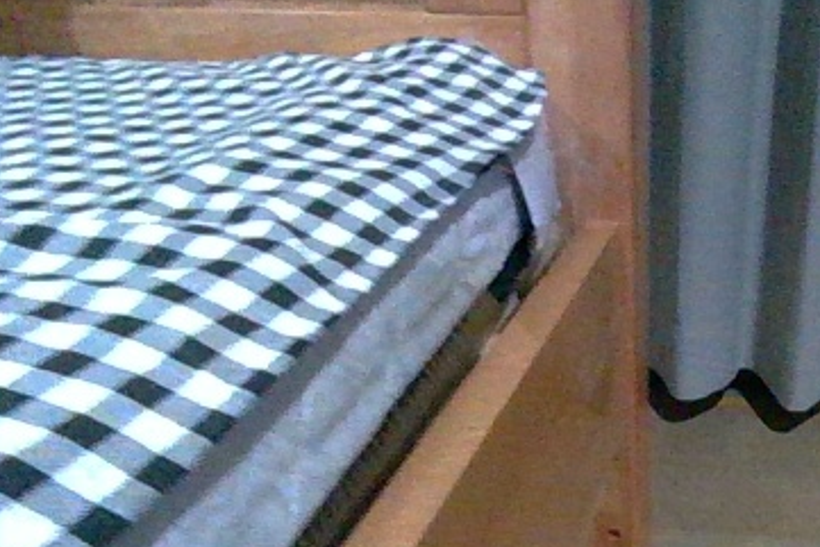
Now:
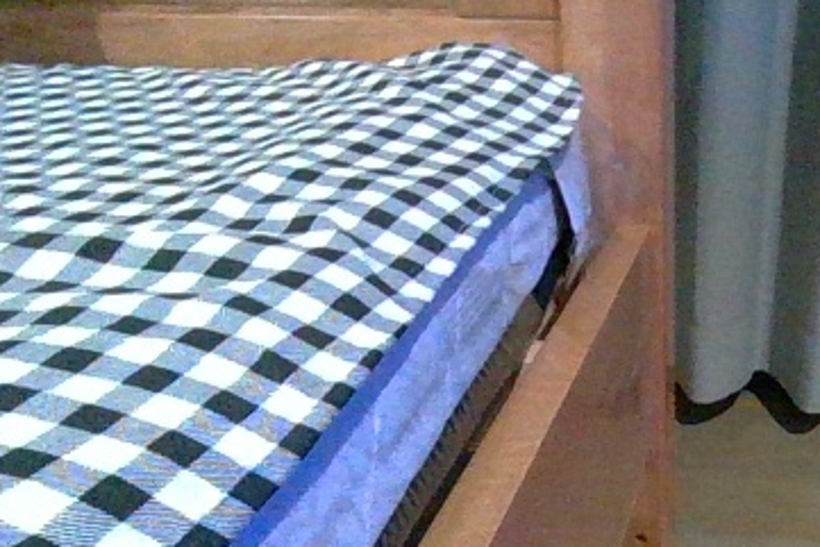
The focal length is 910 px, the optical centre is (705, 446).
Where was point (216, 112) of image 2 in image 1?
[178, 104]
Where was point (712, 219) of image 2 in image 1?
[694, 216]
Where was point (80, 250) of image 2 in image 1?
[14, 238]
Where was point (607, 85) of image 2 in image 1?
[574, 80]
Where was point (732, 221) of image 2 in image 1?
[715, 219]
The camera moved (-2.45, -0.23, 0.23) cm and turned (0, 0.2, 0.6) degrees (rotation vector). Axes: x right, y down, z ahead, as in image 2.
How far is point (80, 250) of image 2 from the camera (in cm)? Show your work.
Match in image 1: (14, 238)
Lens distortion: too large to triangulate
Estimated depth: about 28.6 cm
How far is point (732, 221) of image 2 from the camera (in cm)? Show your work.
Match in image 1: (715, 219)
Lens distortion: small
Without the rotation = (715, 219) rotated by (0, -0.2, -0.6) degrees = (709, 219)
Parallax in x = 709 - 732 = -23 px
Pixels from centre = 709 - 705 = 4 px
Depth = (focal length * move right - pixels from centre * move ahead) / parallax = (910 * (-2.45) - 4 * 0.23) / (-23) = (-2229.5 - 0.92) / (-23) = -2230.42 / (-23) = 97.0 cm
